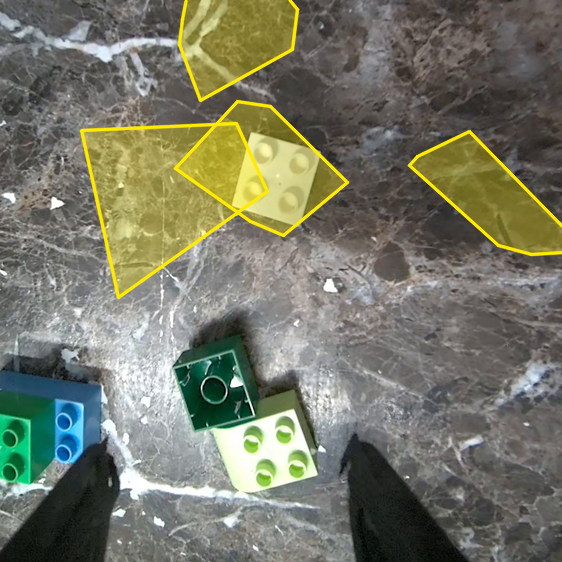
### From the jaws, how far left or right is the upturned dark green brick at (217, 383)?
5 mm left

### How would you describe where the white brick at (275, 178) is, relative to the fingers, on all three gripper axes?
21 mm right; 32 mm up; 101 mm forward

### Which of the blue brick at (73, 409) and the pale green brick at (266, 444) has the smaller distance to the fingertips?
the pale green brick

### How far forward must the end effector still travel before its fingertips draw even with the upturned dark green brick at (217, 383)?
77 mm

